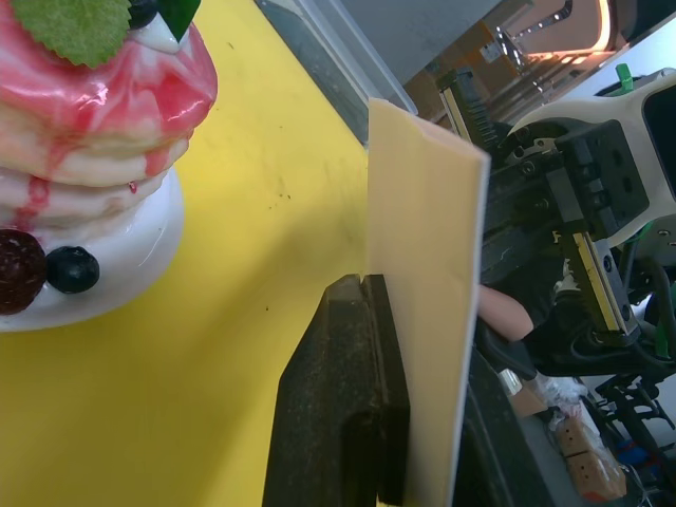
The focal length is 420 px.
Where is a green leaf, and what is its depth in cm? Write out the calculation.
Position in the image: (82, 31)
Opposite edges: (31, 34), (126, 34)
Span in the image = 126 − 31 = 95 px
Physical span ≈ 1.7 cm
Distance from the camera = focal length × physical span / span in the image = 420 × 1.7 / 95 = 7.5 cm
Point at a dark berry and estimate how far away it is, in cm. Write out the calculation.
Position in the image: (74, 271)
Opposite edges: (73, 247), (73, 293)
Span in the image = 293 − 247 = 46 px
Physical span ≈ 1.2 cm
Distance from the camera = focal length × physical span / span in the image = 420 × 1.2 / 46 = 11.0 cm
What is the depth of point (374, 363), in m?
0.063
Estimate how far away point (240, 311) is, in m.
0.163
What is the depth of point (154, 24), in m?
0.105
